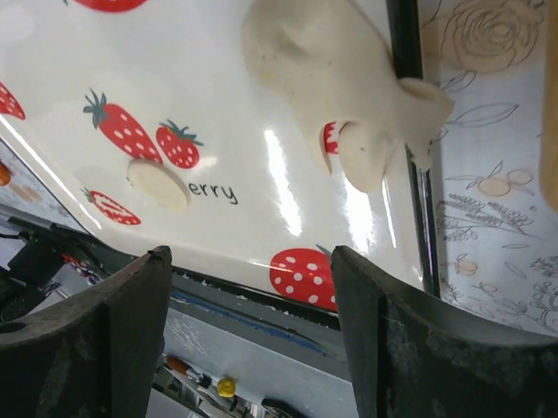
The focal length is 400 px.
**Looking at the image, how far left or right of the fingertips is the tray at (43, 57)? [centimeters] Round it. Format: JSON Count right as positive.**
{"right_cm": -13}

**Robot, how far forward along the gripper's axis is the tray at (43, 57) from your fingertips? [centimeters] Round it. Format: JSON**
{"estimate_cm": 15}

